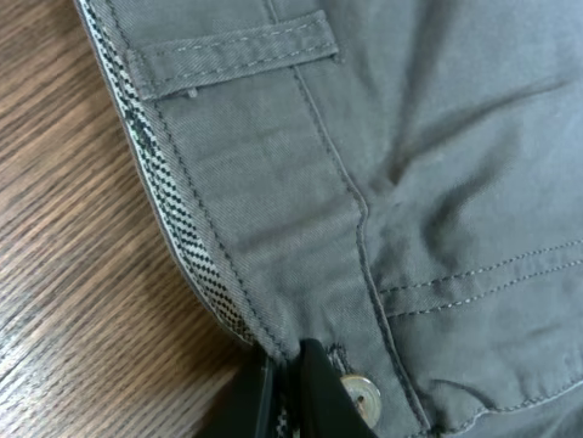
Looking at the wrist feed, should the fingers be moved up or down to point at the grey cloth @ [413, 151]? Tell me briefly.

Up, as the camera sees it.

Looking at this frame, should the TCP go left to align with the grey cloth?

No

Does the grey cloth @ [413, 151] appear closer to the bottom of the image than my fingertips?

No.

